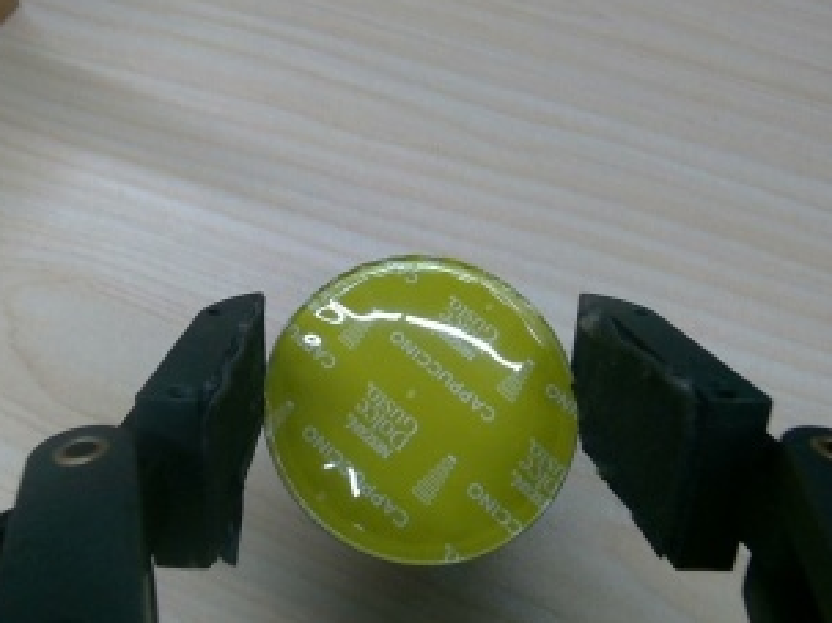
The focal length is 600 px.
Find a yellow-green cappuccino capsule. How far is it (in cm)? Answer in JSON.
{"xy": [421, 424], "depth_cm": 8.5}
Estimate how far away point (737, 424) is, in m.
0.064
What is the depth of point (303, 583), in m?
0.124
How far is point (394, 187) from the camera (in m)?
0.172
